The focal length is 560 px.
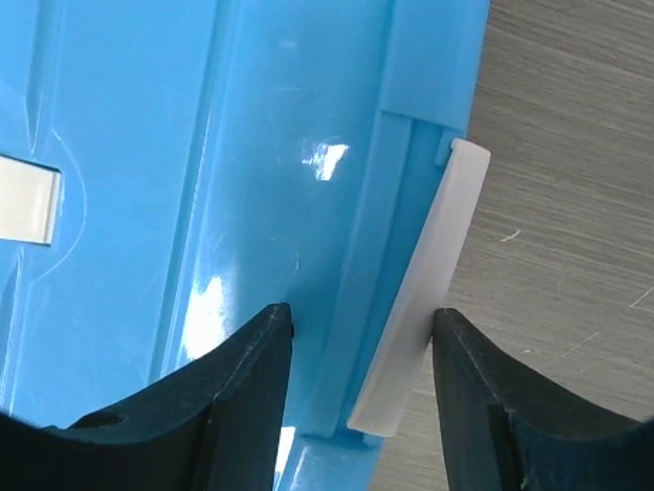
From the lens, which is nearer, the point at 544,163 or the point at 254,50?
the point at 254,50

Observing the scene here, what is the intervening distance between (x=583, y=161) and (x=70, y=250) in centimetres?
27.4

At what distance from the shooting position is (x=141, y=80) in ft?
0.46

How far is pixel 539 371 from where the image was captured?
0.34 metres

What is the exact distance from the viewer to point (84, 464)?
47 mm

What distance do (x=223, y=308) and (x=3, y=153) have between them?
0.215 ft

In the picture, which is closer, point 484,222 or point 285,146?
point 285,146

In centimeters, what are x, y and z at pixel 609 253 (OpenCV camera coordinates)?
(16.9, 0.5, 32.0)

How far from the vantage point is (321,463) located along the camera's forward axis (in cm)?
15.2

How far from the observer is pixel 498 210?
1.046ft

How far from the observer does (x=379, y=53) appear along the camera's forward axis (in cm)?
13.8

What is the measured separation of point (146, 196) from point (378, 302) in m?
0.07

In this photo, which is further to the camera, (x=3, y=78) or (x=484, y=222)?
(x=484, y=222)

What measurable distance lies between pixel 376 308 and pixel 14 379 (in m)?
0.10

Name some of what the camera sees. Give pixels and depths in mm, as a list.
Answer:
- blue lid (135, 75): 141 mm

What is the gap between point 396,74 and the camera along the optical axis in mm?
134

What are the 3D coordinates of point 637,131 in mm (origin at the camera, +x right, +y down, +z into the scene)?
(179, -66, 307)

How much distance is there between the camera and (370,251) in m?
0.14
